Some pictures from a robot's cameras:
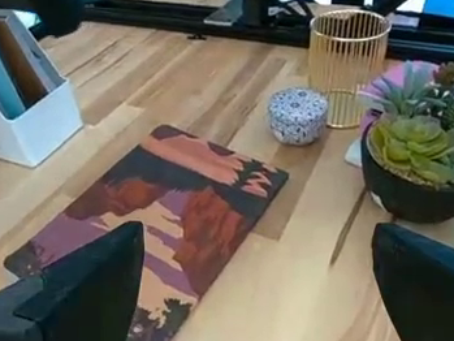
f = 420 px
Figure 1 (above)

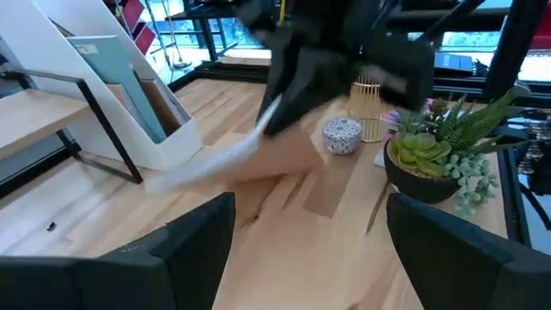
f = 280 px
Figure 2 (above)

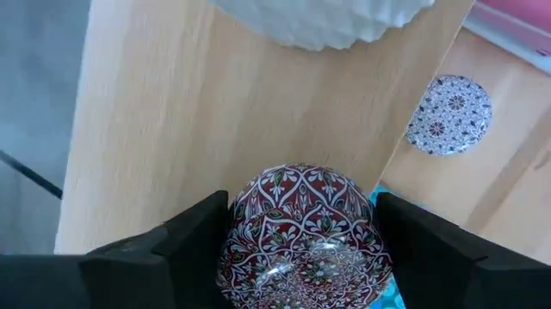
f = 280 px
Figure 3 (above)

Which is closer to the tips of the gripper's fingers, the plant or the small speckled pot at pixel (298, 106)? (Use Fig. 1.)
plant
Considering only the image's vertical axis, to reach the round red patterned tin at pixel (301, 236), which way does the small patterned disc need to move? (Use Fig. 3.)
down
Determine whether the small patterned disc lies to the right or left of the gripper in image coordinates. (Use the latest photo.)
right
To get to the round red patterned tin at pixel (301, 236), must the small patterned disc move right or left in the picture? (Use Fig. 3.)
left
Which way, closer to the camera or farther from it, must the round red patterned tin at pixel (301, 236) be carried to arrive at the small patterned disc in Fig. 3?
farther
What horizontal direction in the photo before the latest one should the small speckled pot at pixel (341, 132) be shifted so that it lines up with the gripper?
left
